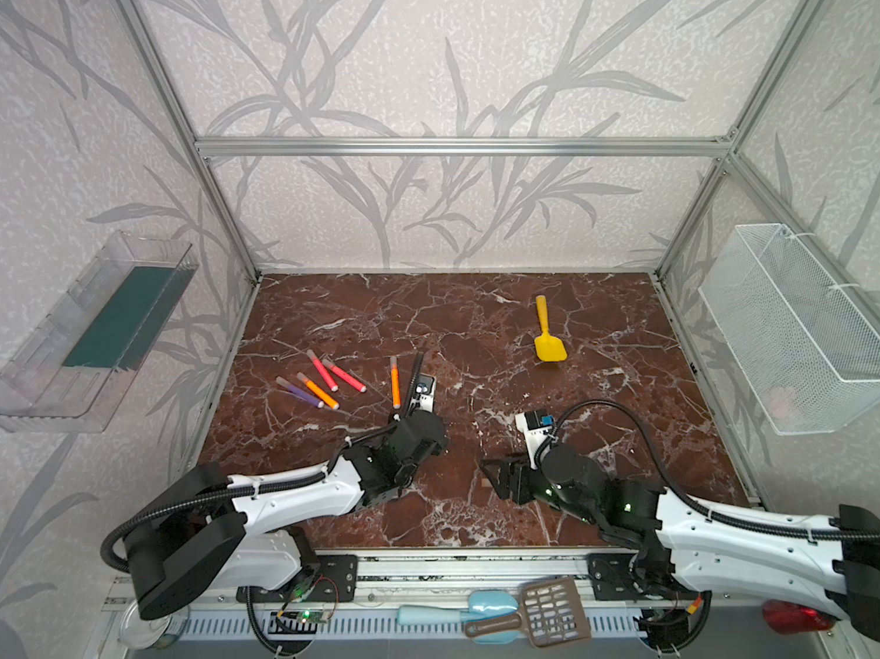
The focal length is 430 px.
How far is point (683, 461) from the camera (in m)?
0.897
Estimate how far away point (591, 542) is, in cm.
79.3
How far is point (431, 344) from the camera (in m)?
1.080
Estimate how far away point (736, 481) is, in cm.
86.9
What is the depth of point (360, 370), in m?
1.031
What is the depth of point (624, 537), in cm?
56.9
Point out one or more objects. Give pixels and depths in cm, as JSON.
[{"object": "orange highlighter lone", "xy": [333, 403], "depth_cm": 96.5}, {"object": "purple highlighter", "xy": [282, 382], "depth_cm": 100.1}, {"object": "yellow plastic scoop", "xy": [549, 348], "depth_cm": 106.0}, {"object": "aluminium front rail", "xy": [387, 573], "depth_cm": 77.1}, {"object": "brown slotted litter scoop", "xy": [553, 613], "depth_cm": 72.4}, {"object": "white wire basket", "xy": [803, 376], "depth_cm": 78.1}]
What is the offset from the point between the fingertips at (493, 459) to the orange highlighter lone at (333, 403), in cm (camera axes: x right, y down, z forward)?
-33.7, -6.4, 17.7
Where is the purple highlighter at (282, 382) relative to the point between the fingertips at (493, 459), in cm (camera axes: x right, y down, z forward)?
-46.4, -10.5, 21.4
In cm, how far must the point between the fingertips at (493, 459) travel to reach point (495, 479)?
6.0
